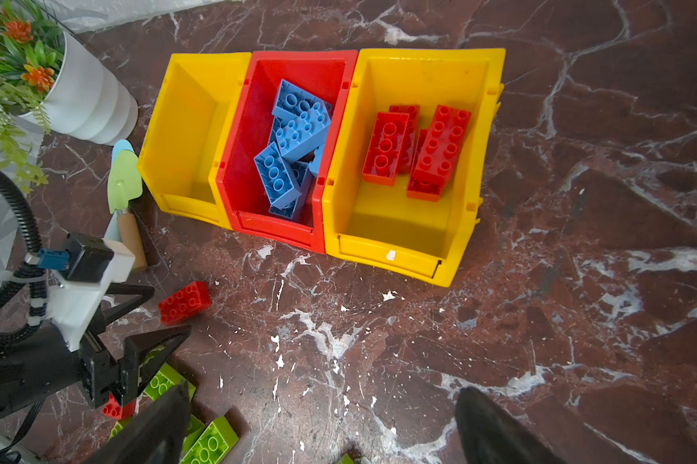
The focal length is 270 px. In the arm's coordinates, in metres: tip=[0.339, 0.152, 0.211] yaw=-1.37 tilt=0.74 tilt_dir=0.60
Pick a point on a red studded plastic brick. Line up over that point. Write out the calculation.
Red studded plastic brick: pixel (182, 305)
Spot straight below the gripper: (381, 335)
Error right in the picture: about -0.241 m
Error up in the picture: about 0.030 m
Picture right, in the arm's axes = (cos(yaw), sin(yaw)) = (cos(-1.37), sin(-1.37)) = (0.199, -0.980)
Picture up, in the arm's axes = (-sin(yaw), cos(yaw)) = (0.980, 0.199)
Move = error right * picture right + error up * picture up = -0.241 * (0.199, -0.980) + 0.030 * (0.980, 0.199) = (-0.019, 0.242) m
New position = tip + move = (0.339, 0.152) + (-0.019, 0.242) = (0.320, 0.394) m
Length of the move = sqrt((-0.019)^2 + 0.242^2) = 0.243 m
Lined up to begin with (within 0.02 m)? 0.243 >= 0.02, so no
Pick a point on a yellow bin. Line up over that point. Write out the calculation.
Yellow bin: pixel (399, 233)
Spot straight below the gripper: (381, 335)
Error right in the picture: about 0.024 m
Error up in the picture: about 0.098 m
Picture right, in the arm's axes = (cos(yaw), sin(yaw)) = (cos(-1.37), sin(-1.37)) = (0.199, -0.980)
Picture up, in the arm's axes = (-sin(yaw), cos(yaw)) = (0.980, 0.199)
Move = error right * picture right + error up * picture up = 0.024 * (0.199, -0.980) + 0.098 * (0.980, 0.199) = (0.101, -0.004) m
New position = tip + move = (0.339, 0.152) + (0.101, -0.004) = (0.440, 0.148) m
Length of the move = sqrt(0.101^2 + (-0.004)^2) = 0.101 m
Lined up to begin with (within 0.02 m)? 0.101 >= 0.02, so no
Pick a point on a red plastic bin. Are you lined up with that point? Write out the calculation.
Red plastic bin: pixel (319, 71)
Spot straight below the gripper: (381, 335)
Error right in the picture: about -0.043 m
Error up in the picture: about 0.252 m
Picture right, in the arm's axes = (cos(yaw), sin(yaw)) = (cos(-1.37), sin(-1.37)) = (0.199, -0.980)
Picture up, in the arm's axes = (-sin(yaw), cos(yaw)) = (0.980, 0.199)
Move = error right * picture right + error up * picture up = -0.043 * (0.199, -0.980) + 0.252 * (0.980, 0.199) = (0.238, 0.092) m
New position = tip + move = (0.339, 0.152) + (0.238, 0.092) = (0.577, 0.244) m
Length of the move = sqrt(0.238^2 + 0.092^2) = 0.255 m
Lined up (within 0.02 m)? 0.255 >= 0.02, so no
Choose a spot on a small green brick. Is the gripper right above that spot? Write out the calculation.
Small green brick: pixel (217, 439)
Spot straight below the gripper: (381, 335)
Error right in the picture: about -0.182 m
Error up in the picture: about -0.106 m
Picture right, in the arm's axes = (cos(yaw), sin(yaw)) = (cos(-1.37), sin(-1.37)) = (0.199, -0.980)
Picture up, in the arm's axes = (-sin(yaw), cos(yaw)) = (0.980, 0.199)
Move = error right * picture right + error up * picture up = -0.182 * (0.199, -0.980) + (-0.106) * (0.980, 0.199) = (-0.140, 0.157) m
New position = tip + move = (0.339, 0.152) + (-0.140, 0.157) = (0.199, 0.309) m
Length of the move = sqrt((-0.140)^2 + 0.157^2) = 0.210 m
Lined up (within 0.02 m)? 0.210 >= 0.02, so no
